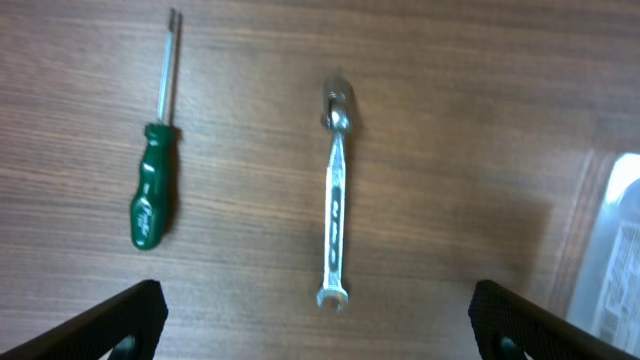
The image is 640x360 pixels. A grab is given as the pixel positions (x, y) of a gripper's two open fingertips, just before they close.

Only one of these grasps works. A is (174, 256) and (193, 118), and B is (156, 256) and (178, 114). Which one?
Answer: B

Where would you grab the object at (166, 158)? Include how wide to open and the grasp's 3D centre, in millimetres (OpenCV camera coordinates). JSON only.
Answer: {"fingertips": [[124, 182], [189, 189]], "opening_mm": 39, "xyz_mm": [-98, 3, 193]}

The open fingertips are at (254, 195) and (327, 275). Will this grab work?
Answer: No

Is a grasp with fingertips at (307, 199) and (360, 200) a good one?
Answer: Yes

